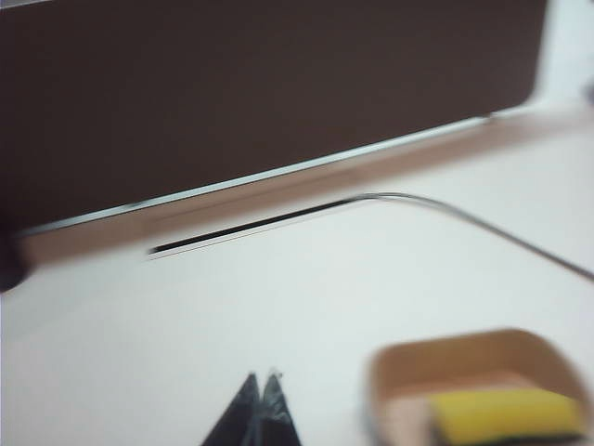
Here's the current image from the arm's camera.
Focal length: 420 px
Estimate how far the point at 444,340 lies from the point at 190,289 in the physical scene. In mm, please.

340 millimeters

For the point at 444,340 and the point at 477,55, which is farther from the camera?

the point at 477,55

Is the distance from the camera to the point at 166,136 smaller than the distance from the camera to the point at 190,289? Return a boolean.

false

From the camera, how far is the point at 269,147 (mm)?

742 millimeters

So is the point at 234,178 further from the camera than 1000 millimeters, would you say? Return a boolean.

false

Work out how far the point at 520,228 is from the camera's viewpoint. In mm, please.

602 millimeters

